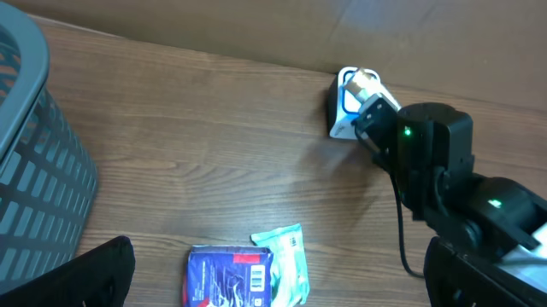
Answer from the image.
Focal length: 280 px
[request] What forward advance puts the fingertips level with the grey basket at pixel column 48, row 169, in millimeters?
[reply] 177 mm
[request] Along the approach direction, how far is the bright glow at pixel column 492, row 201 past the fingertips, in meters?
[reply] 0.145 m
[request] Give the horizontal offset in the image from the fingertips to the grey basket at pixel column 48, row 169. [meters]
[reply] left: 0.235 m
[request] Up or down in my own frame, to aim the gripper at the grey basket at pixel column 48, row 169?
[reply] down
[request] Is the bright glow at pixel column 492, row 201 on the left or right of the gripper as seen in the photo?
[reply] right
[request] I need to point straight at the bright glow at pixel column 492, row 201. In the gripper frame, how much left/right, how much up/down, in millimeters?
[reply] right: 208 mm / down: 84 mm
